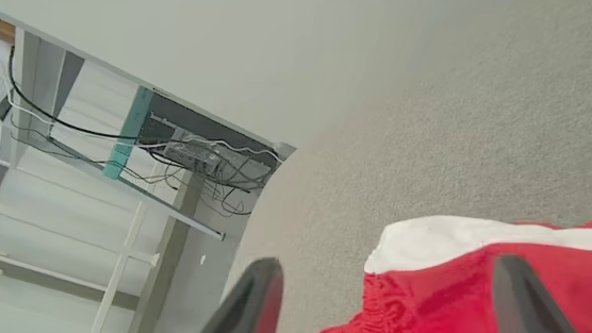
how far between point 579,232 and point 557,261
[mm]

12 mm.

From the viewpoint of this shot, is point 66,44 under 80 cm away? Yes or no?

No.

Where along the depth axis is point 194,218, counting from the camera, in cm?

203.6 cm.

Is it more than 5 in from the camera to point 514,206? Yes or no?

Yes.

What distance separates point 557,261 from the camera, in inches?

5.6 in.

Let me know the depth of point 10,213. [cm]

222.3 cm.

